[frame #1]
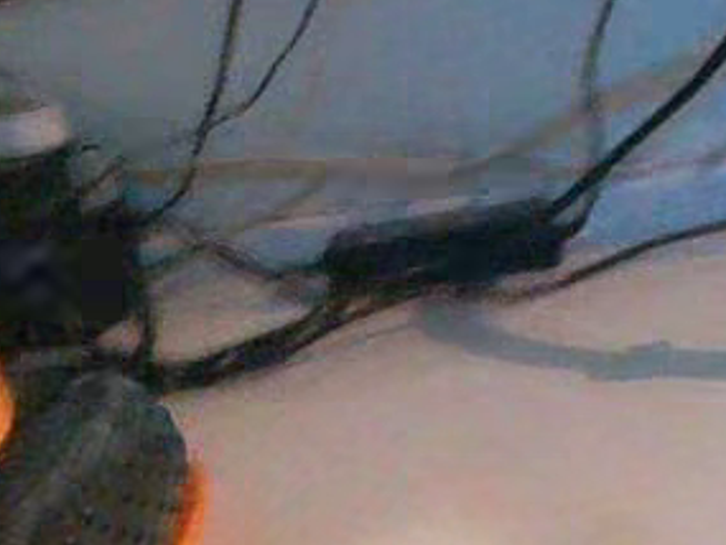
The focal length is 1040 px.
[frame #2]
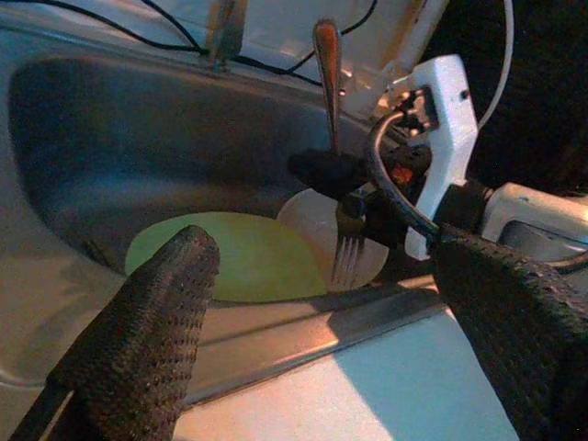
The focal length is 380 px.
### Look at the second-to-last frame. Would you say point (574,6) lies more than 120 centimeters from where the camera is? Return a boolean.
False

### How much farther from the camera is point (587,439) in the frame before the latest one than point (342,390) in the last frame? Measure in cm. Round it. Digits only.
19

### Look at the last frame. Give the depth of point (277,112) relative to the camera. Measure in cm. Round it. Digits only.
52

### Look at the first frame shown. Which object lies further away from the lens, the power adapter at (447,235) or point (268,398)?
power adapter at (447,235)

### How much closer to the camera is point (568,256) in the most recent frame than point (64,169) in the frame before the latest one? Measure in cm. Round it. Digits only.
42

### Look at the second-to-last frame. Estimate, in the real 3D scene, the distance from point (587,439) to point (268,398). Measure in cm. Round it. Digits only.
15

